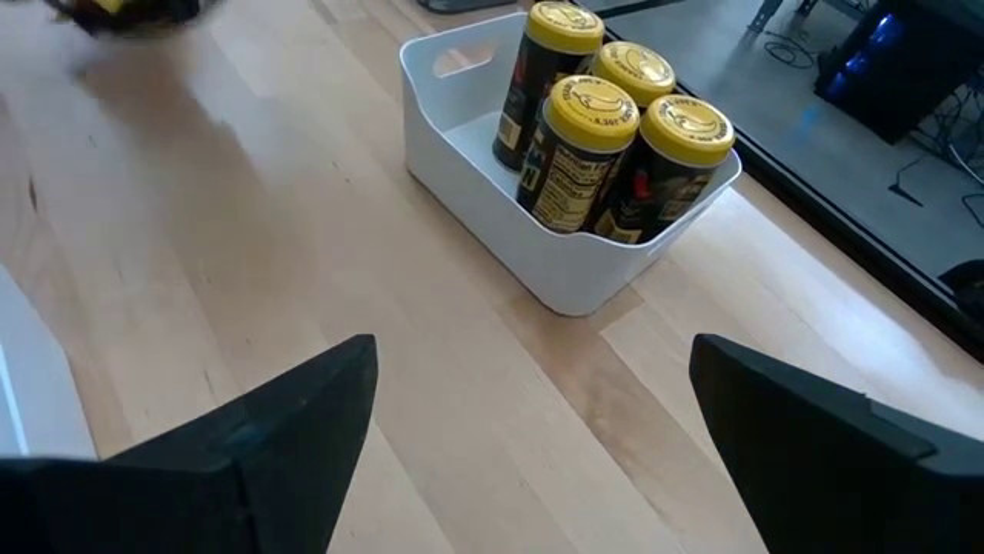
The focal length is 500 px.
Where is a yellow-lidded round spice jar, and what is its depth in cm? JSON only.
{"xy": [589, 122], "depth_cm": 24.6}
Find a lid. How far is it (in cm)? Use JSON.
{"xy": [688, 131], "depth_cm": 25.8}
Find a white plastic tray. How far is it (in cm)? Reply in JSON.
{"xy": [575, 268], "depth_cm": 27.1}
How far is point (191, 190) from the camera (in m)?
0.310
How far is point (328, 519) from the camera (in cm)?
8.3
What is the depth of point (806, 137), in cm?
221.5
